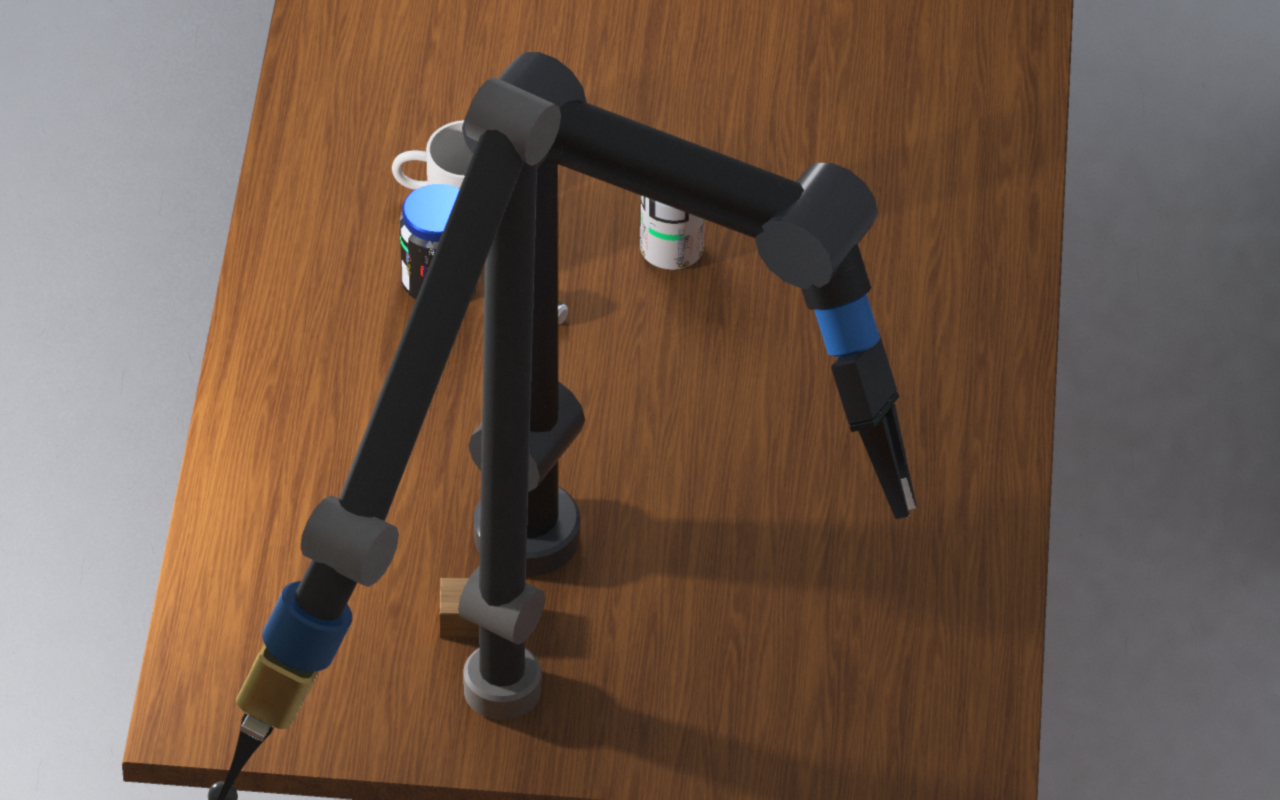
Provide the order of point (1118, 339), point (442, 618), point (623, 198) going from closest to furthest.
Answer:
point (442, 618), point (623, 198), point (1118, 339)

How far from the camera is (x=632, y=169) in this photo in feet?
15.05

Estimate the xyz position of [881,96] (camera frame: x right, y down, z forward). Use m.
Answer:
(0.258, -0.325, 5.463)

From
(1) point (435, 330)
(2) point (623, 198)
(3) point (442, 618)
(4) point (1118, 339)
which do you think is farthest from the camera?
(4) point (1118, 339)

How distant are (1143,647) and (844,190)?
1.43m

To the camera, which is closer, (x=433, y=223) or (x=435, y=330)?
(x=435, y=330)

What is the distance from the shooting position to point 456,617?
16.139 feet

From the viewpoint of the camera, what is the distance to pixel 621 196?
17.569ft

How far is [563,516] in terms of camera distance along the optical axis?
16.420 feet

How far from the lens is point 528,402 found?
4.60 m

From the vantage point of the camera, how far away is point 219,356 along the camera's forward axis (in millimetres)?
5191

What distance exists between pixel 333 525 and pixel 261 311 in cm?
101.5

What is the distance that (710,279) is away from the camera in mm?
5275

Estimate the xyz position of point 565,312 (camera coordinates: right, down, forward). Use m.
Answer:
(-0.076, -0.089, 5.219)

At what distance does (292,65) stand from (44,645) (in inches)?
32.18

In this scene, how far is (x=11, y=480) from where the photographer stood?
6.05 meters

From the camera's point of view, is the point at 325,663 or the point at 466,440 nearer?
the point at 325,663

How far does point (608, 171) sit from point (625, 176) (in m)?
0.02

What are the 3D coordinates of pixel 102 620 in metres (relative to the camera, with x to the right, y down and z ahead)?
(-0.622, 0.255, 5.907)

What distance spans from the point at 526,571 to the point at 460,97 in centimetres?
68.1

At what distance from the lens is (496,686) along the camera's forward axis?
15.938ft

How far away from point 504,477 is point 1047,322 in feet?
2.68
